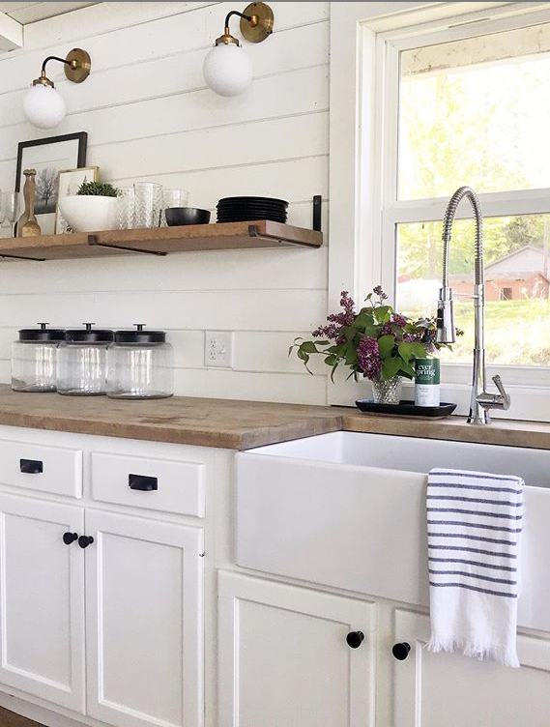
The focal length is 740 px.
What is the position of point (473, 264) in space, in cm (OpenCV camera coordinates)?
(57, -29, 214)

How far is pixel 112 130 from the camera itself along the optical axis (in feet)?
8.75

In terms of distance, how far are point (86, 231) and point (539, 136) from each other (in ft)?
4.64

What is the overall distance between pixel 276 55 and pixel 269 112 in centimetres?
17

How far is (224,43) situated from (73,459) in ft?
4.40

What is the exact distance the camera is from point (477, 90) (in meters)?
2.11

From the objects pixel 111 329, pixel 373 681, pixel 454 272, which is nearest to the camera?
pixel 373 681

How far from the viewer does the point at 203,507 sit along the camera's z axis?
1.66 m

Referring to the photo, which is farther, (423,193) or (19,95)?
(19,95)

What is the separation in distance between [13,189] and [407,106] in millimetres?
1601

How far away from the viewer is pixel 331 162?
2.22 meters

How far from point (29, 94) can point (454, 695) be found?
2402 millimetres

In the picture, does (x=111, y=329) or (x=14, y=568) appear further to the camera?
(x=111, y=329)

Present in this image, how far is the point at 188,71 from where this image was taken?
2.50 metres

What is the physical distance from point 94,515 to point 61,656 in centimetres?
40

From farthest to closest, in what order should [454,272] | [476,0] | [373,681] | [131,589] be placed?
[454,272] > [131,589] > [373,681] > [476,0]

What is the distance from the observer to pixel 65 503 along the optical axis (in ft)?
6.22

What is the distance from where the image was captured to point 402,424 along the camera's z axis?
190 cm

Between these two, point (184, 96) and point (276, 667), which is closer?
point (276, 667)

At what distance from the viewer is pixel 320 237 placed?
223 cm

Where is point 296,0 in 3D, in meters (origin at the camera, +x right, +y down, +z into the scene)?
(0.01, -0.25, 0.52)

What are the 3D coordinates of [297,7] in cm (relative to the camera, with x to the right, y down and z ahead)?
(7, -108, 224)

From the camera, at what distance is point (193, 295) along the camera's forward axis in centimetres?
251
